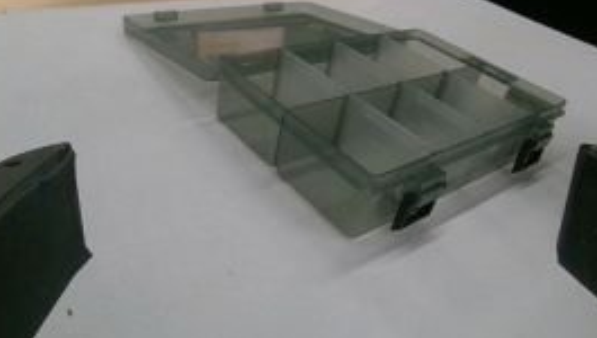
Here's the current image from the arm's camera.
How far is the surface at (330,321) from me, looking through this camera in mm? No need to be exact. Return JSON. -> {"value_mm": 204}
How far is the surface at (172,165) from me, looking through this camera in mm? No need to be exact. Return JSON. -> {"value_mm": 262}
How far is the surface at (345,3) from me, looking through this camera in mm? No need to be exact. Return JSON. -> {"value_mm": 558}
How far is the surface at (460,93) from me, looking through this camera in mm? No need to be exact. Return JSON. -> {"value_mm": 332}
